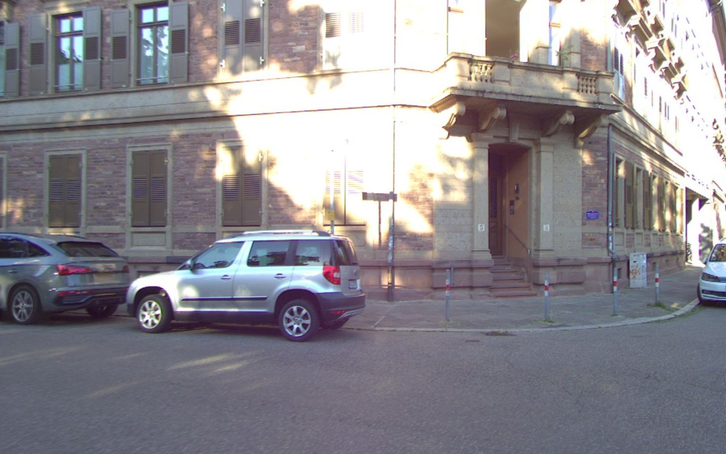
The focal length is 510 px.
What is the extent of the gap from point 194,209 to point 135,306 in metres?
5.45

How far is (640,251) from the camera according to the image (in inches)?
618

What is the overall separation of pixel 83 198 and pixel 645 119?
18.3 m

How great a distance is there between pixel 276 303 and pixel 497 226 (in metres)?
8.66

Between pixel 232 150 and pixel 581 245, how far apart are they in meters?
9.63

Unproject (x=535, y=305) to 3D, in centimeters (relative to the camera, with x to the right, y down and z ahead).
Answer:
(382, 167, 1121)

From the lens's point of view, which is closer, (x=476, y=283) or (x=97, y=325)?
(x=97, y=325)

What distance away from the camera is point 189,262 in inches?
318

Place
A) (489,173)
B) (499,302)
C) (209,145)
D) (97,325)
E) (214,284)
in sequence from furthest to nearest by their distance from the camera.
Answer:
1. (489,173)
2. (209,145)
3. (499,302)
4. (97,325)
5. (214,284)

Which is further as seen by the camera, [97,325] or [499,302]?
[499,302]

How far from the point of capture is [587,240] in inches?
547

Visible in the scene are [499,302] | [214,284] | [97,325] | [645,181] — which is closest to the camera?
[214,284]

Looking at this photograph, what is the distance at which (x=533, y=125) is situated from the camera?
43.4ft

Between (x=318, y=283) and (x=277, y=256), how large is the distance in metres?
0.80

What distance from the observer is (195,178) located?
13.5 meters

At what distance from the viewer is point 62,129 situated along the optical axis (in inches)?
571

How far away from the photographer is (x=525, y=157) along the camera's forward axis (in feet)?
45.2

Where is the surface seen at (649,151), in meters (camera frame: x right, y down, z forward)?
(10.12, -2.55, 17.96)

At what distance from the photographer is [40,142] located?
14674mm

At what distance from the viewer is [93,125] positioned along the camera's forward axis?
14184mm

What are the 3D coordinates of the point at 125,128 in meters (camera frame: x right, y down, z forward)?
(-6.61, -2.64, 14.01)

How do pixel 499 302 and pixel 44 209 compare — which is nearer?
pixel 499 302

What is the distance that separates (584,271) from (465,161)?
4.47 m
